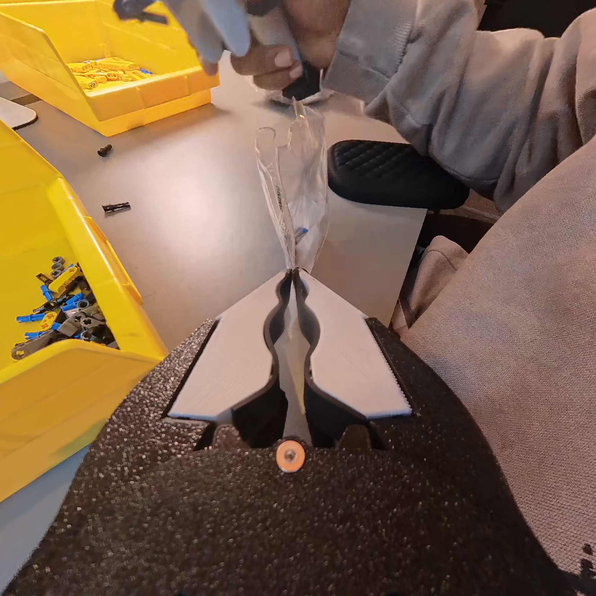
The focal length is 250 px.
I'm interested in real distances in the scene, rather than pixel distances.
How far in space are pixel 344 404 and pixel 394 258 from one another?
8.62 inches

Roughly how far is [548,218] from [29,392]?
236 millimetres

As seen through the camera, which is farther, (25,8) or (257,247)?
(25,8)

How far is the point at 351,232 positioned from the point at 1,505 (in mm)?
311

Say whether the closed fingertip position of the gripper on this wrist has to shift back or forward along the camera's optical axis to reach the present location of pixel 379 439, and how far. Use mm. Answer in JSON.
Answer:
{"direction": "back", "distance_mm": 93}

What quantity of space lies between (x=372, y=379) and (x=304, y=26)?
0.288 m

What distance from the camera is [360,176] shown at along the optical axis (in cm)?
30.0

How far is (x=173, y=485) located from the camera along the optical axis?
4.8 cm

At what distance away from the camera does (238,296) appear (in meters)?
0.214

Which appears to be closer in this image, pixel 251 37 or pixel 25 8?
pixel 251 37

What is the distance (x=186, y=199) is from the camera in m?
0.280

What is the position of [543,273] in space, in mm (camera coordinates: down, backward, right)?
(-12, -127, 125)

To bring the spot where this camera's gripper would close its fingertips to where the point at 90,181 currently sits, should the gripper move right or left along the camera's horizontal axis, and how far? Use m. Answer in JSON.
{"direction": "left", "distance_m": 0.235}

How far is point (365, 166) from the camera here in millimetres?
312

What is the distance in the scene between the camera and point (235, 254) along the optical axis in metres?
0.240

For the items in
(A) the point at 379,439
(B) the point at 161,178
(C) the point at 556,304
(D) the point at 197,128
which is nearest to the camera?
(A) the point at 379,439

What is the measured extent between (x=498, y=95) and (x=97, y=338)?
390mm

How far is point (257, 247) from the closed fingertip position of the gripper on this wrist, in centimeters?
11.0

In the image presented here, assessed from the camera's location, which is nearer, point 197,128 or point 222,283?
point 222,283

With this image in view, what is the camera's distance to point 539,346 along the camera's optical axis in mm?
115

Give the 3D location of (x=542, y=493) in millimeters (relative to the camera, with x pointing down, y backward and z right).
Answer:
(74, -95, 93)

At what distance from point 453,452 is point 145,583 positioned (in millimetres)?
62

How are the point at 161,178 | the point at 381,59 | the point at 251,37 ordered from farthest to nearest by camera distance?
the point at 161,178, the point at 381,59, the point at 251,37

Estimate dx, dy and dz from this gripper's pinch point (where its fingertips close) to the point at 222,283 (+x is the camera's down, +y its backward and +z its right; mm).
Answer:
(2, -68, -66)

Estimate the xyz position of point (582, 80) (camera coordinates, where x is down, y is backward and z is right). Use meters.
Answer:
(-0.161, -0.185, 0.210)

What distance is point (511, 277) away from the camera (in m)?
0.140

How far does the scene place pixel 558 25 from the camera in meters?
0.652
